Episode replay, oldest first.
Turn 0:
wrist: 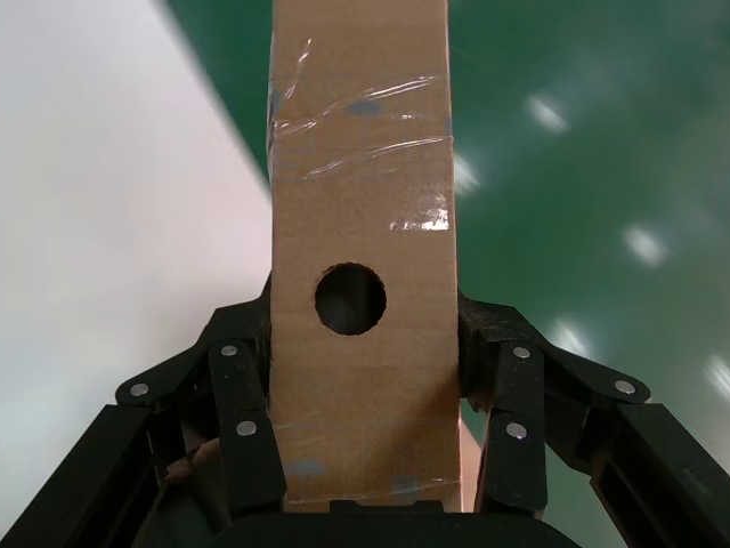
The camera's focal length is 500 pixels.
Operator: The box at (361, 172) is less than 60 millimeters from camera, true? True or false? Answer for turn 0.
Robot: False
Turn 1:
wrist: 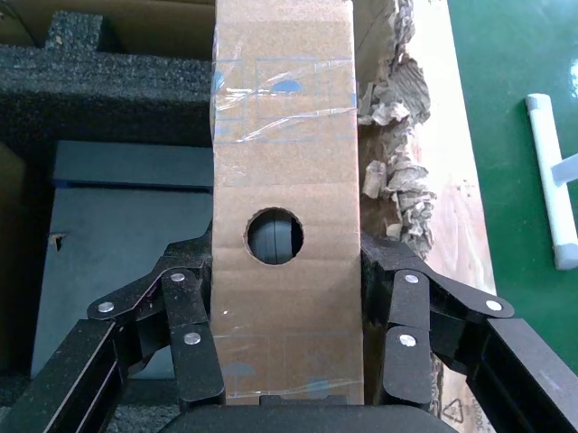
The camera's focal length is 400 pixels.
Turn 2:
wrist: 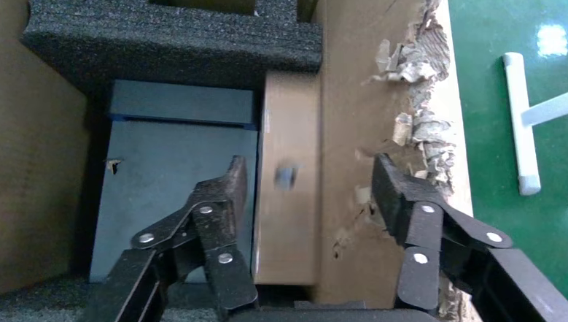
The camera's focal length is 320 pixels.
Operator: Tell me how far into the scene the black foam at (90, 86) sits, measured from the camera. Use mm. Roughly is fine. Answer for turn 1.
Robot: Approx. 305 millimeters
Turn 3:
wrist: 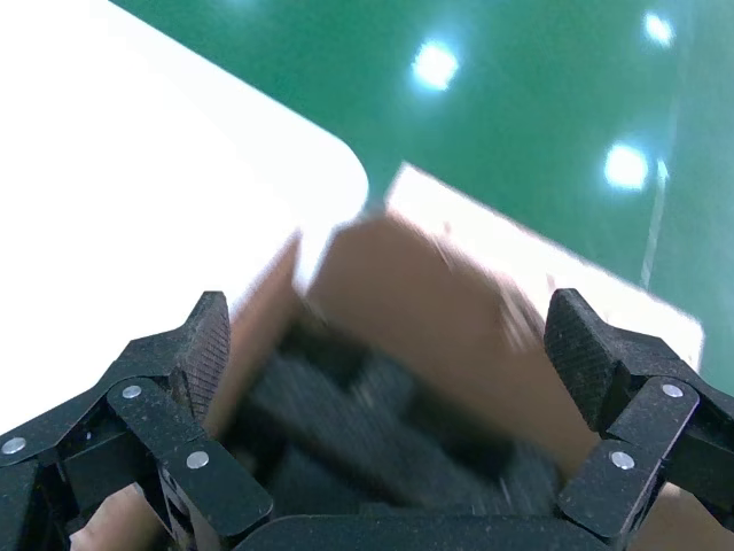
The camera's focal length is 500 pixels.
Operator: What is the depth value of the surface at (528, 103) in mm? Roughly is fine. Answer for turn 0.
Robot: Approx. 841 millimeters
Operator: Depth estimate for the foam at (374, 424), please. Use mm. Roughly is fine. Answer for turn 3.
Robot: Approx. 382 millimeters
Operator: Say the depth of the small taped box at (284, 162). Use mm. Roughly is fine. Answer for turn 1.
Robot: Approx. 137 millimeters
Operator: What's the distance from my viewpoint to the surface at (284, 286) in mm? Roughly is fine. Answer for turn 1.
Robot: Approx. 133 millimeters
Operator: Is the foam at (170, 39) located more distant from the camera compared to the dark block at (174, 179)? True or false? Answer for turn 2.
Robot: False
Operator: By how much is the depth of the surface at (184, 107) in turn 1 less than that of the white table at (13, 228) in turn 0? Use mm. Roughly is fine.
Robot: 188 millimeters
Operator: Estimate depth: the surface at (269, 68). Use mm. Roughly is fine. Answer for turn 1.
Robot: Approx. 140 millimeters
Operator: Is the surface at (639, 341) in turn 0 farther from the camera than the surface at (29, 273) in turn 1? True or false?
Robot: True
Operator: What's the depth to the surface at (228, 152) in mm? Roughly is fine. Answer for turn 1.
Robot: Approx. 136 millimeters
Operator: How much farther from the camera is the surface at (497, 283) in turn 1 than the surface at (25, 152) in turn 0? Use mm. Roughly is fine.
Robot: 489 millimeters
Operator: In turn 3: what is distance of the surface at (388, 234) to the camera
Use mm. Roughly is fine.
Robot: Approx. 296 millimeters
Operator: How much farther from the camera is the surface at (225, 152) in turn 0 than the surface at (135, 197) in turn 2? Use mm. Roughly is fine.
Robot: 276 millimeters
